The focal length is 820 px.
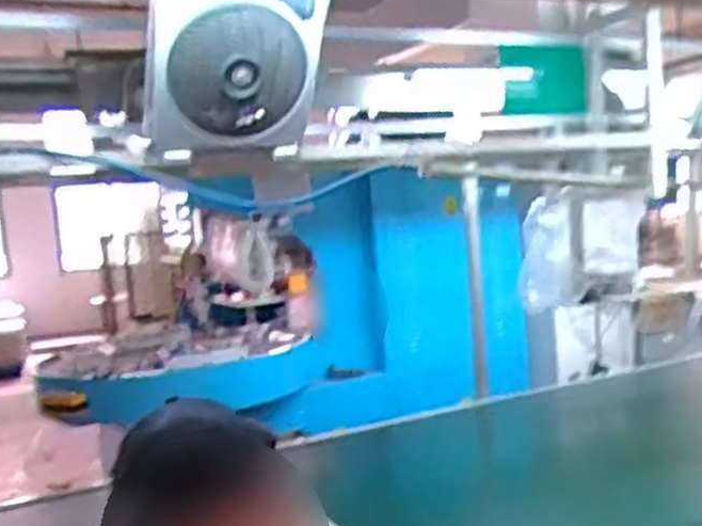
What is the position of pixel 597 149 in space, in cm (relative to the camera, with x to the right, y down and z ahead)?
(80.2, -36.7, 263.9)

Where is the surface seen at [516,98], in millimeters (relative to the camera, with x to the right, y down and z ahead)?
(496, -490, 2449)

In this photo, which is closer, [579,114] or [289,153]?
[289,153]

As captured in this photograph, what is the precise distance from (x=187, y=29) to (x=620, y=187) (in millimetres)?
1695

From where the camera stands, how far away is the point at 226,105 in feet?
5.494

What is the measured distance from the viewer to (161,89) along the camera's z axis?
1.597 metres

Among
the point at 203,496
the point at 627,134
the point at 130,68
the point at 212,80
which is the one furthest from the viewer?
the point at 627,134

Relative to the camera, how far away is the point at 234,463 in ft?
3.090

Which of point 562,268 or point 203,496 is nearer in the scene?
point 203,496

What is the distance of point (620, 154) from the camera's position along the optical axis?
8.710 ft

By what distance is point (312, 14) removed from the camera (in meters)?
1.606

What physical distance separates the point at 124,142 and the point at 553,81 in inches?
49.14

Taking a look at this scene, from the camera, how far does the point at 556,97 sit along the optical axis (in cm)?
247.8

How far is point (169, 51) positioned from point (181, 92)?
0.089 m

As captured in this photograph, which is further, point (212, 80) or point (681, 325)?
point (681, 325)

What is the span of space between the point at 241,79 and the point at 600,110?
4.825 feet

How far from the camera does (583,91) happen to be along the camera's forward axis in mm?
2480

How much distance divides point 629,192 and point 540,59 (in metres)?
0.609

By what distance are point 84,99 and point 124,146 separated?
0.770 feet

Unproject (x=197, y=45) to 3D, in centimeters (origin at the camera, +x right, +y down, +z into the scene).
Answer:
(-27.8, -39.6, 153.8)

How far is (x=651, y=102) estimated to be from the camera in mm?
2270

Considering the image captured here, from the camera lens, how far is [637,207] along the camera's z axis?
2.772 meters

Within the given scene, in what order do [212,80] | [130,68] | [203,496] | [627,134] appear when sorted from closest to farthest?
[203,496], [212,80], [130,68], [627,134]
